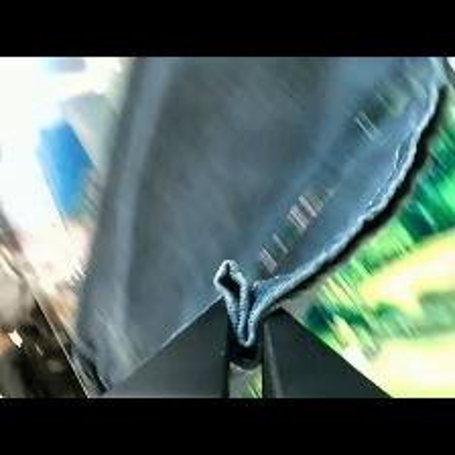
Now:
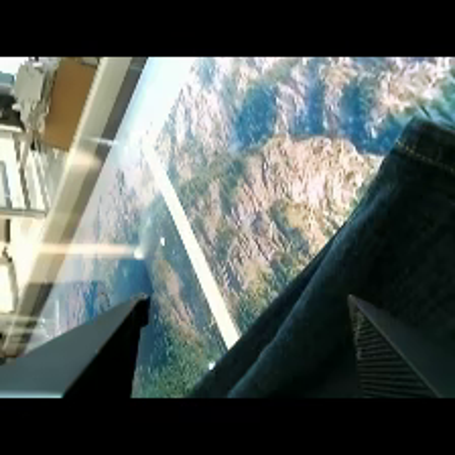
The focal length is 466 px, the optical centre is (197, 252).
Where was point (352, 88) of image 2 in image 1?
out of view
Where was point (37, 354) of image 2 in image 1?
on the gripper
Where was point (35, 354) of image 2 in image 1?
on the gripper
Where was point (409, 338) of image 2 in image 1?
on the gripper
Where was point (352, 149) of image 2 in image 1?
out of view
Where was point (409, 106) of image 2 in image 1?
out of view
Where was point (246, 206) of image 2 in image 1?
out of view
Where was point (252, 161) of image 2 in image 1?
out of view
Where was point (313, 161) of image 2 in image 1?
out of view
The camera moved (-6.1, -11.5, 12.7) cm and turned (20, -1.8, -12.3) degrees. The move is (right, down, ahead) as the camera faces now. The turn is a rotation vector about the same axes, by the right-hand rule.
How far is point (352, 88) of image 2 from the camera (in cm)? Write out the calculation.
In image 1: out of view, so can't triangulate
Estimated depth: about 36.5 cm
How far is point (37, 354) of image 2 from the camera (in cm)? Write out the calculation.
In image 1: it moves with the camera, so can't triangulate
Estimated depth: about 12.0 cm
